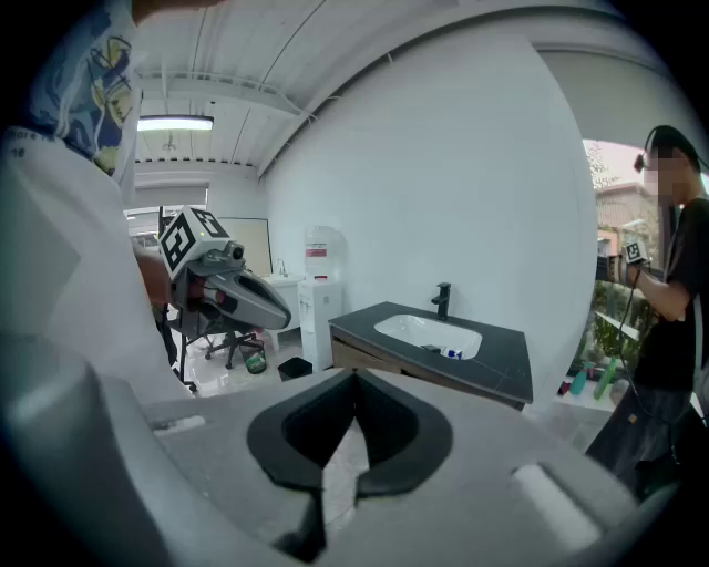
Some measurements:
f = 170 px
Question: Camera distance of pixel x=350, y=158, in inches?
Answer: Relative to the camera, pixel x=350, y=158 sits at a depth of 47.3 in.

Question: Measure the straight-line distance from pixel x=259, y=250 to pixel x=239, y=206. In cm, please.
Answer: The distance from pixel x=259, y=250 to pixel x=239, y=206 is 108.2 cm.

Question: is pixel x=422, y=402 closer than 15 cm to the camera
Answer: Yes.

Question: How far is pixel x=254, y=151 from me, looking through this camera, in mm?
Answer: The camera sees pixel x=254, y=151 at a depth of 2399 mm.

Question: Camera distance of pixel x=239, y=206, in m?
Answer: Pixel x=239, y=206 appears at a camera distance of 2.870 m.

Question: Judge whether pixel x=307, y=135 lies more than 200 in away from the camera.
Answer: No.

